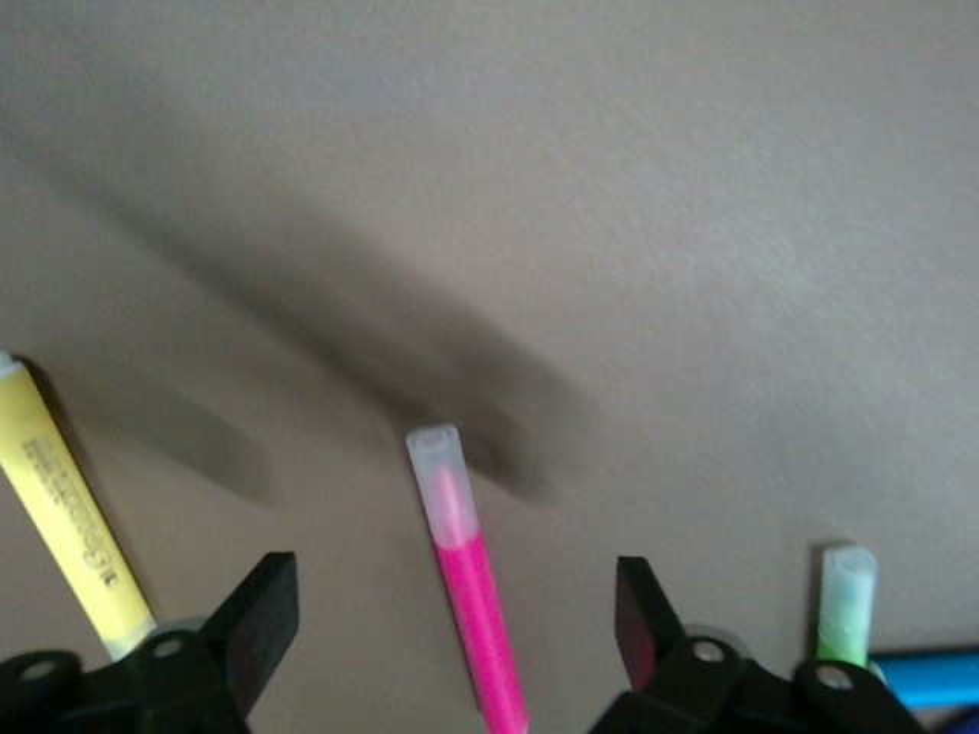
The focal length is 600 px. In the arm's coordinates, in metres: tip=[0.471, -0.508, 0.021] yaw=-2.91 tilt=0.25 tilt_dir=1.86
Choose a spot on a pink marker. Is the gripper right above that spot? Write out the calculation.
Pink marker: pixel (467, 589)
Spot straight below the gripper: (459, 557)
Error right in the picture ~ 0.002 m
Error up in the picture ~ -0.012 m
Picture right, in the arm's axes = (cos(yaw), sin(yaw)) = (cos(-2.91), sin(-2.91)) = (-0.973, -0.230)
Picture up, in the arm's axes = (-sin(yaw), cos(yaw)) = (0.230, -0.973)
Move = error right * picture right + error up * picture up = 0.002 * (-0.973, -0.230) + (-0.012) * (0.230, -0.973) = (-0.005, 0.011) m
New position = tip + move = (0.471, -0.508) + (-0.005, 0.011) = (0.466, -0.497) m
Distance to move = sqrt((-0.005)**2 + 0.011**2) = 0.012 m
Lined up (within 0.02 m)? 0.012 < 0.02, so yes
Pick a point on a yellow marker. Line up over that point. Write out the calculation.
Yellow marker: pixel (69, 520)
Spot straight below the gripper: (459, 557)
Error right in the picture ~ -0.115 m
Error up in the picture ~ 0.017 m
Picture right, in the arm's axes = (cos(yaw), sin(yaw)) = (cos(-2.91), sin(-2.91)) = (-0.973, -0.230)
Picture up, in the arm's axes = (-sin(yaw), cos(yaw)) = (0.230, -0.973)
Move = error right * picture right + error up * picture up = -0.115 * (-0.973, -0.230) + 0.017 * (0.230, -0.973) = (0.116, 0.010) m
New position = tip + move = (0.471, -0.508) + (0.116, 0.010) = (0.587, -0.498) m
Distance to move = sqrt(0.116**2 + 0.010**2) = 0.116 m
Lined up already (within 0.02 m)? 0.116 >= 0.02, so no
